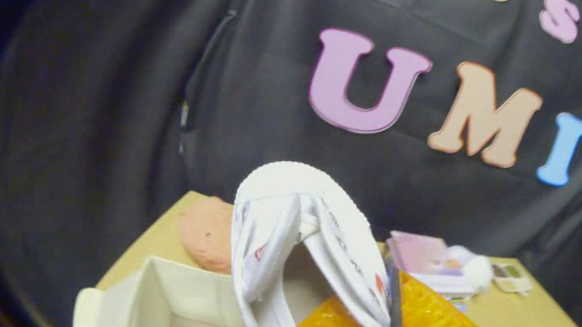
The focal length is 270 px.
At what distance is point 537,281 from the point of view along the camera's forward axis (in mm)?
774

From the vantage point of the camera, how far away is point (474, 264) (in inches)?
19.69

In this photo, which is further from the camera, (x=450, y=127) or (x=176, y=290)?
(x=450, y=127)

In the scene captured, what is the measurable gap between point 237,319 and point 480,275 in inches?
20.94

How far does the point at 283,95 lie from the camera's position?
77.8 cm

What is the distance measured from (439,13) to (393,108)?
0.379 metres

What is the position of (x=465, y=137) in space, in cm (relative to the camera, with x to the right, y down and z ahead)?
(52.5, -9.8, 71.7)

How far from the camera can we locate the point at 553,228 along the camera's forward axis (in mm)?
713

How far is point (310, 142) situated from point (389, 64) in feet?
1.137

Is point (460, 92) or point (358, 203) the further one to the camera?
point (358, 203)

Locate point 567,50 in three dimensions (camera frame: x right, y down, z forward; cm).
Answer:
(92.8, -50.6, 52.6)

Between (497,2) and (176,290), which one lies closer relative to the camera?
(176,290)

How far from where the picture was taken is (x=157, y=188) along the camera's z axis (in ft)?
2.583

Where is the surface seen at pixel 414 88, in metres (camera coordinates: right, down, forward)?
(0.342, -0.255, 0.708)

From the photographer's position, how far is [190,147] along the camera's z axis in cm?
84.0

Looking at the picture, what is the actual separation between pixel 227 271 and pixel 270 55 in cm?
63.7

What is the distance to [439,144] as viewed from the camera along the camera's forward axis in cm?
73.9

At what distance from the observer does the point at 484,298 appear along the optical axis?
499mm

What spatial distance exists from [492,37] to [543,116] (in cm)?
37.2

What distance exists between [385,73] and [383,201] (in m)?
0.454

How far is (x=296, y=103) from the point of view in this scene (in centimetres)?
77.9
